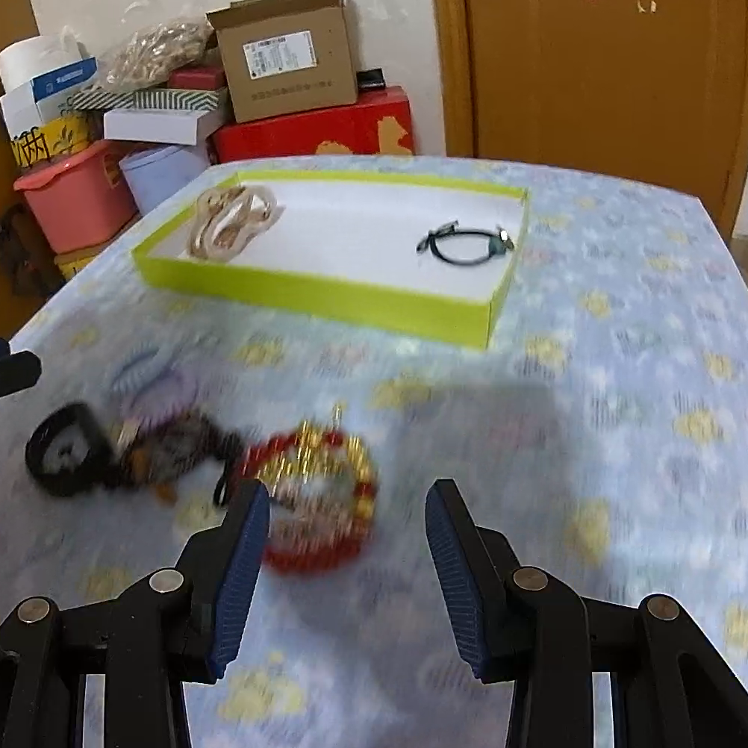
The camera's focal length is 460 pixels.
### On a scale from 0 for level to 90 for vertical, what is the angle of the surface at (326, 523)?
Roughly 10 degrees

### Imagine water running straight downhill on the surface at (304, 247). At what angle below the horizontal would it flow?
Roughly 0 degrees

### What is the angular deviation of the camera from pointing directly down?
Roughly 44 degrees

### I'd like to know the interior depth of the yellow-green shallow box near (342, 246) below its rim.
Roughly 30 millimeters

